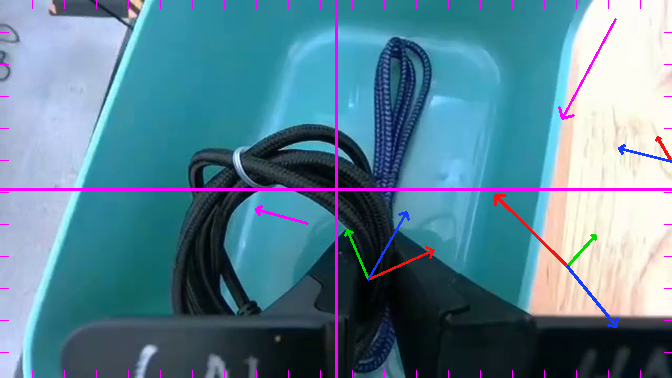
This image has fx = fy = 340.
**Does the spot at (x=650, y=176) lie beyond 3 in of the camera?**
Yes

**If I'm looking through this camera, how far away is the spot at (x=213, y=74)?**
5.7 in

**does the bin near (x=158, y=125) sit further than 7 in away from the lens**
No

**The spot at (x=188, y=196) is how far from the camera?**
5.7 in

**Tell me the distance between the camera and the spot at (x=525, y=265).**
3.9 in

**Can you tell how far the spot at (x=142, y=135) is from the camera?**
4.7 in

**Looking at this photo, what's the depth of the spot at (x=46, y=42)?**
60.8 in

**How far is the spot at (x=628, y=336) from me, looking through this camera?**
1.4 in

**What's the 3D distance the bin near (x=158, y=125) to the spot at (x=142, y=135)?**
0.3 in

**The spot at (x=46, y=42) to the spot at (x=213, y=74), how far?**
79.0 in

